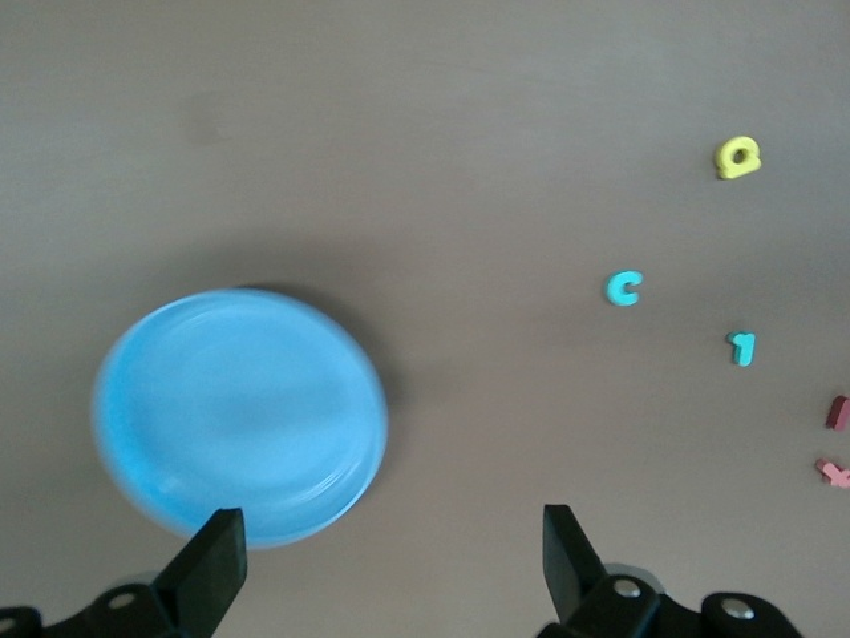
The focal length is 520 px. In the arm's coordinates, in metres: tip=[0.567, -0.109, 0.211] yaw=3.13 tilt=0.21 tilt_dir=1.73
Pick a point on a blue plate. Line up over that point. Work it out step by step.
Blue plate: pixel (239, 416)
Where the gripper would land: (402, 319)
Gap right in the image ≈ -0.126 m
Gap up in the image ≈ -0.070 m
Image right, in the arm's axes = (cos(yaw), sin(yaw)) = (cos(3.13), sin(3.13)) = (-1.000, 0.012)
Image up, in the arm's axes = (-sin(yaw), cos(yaw)) = (-0.012, -1.000)
Move = gap right * image right + gap up * image up = -0.126 * (-1.000, 0.012) + (-0.070) * (-0.012, -1.000) = (0.127, 0.068) m
New position = tip + move = (0.567, -0.109) + (0.127, 0.068) = (0.694, -0.041) m
Distance to move = sqrt(0.127^2 + 0.068^2) = 0.144 m
Already lined up (within 0.02 m)? 0.144 >= 0.02, so no
